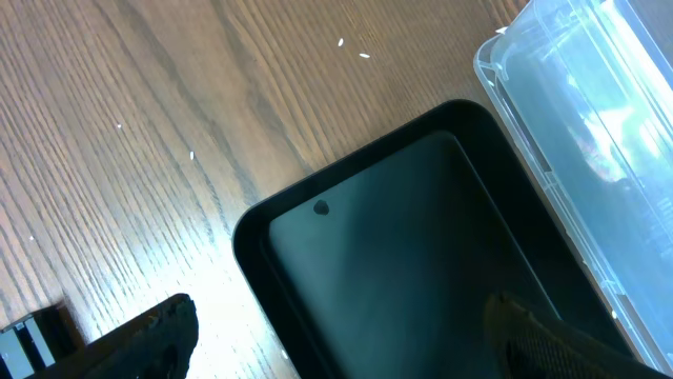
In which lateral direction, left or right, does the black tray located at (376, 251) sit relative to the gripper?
right
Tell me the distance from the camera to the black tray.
0.249 meters
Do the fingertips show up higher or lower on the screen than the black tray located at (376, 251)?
lower
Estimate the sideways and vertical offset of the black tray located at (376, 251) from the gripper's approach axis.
0.029 meters right; 0.077 meters down
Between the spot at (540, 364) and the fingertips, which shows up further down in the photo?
the spot at (540, 364)
